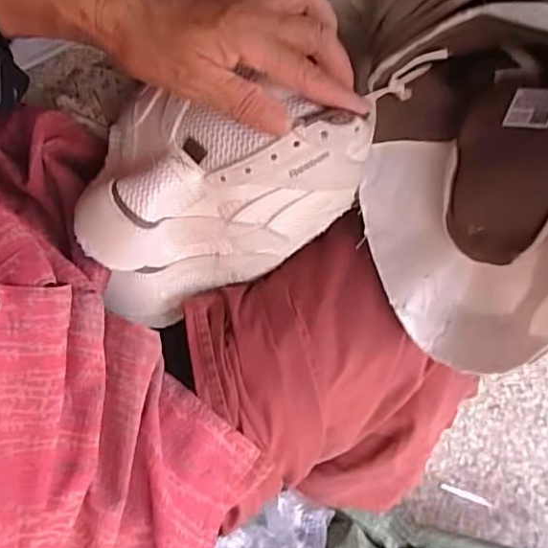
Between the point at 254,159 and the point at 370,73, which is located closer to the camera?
the point at 254,159

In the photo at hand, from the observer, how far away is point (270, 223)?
34.4cm

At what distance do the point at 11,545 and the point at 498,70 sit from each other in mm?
383

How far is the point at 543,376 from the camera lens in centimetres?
86.1

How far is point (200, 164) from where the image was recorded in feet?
1.041

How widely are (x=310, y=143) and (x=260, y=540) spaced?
0.525 metres

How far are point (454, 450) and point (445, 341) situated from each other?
49.1cm

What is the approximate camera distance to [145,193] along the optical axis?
1.006 ft

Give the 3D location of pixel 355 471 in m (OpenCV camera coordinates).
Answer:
(0.070, 0.185, 0.541)

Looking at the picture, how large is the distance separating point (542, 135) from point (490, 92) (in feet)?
0.157

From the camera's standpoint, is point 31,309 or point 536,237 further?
point 536,237

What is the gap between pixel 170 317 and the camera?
373 mm

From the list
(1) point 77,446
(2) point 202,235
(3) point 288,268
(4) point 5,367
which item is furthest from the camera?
(3) point 288,268

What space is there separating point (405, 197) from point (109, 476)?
25.7cm

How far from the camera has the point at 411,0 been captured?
0.354 meters

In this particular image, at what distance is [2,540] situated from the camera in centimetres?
20.2

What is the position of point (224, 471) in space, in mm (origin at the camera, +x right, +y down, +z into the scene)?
(-34, 119, 334)

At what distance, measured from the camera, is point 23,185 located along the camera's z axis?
0.334m

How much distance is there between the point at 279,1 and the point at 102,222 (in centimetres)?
16.4

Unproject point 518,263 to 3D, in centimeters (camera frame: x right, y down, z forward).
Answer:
(13.7, -0.8, 34.0)

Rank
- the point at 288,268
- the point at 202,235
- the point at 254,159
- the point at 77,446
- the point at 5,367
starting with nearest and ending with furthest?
1. the point at 5,367
2. the point at 77,446
3. the point at 254,159
4. the point at 202,235
5. the point at 288,268

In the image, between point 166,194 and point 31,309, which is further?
point 166,194

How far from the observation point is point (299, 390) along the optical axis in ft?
1.146
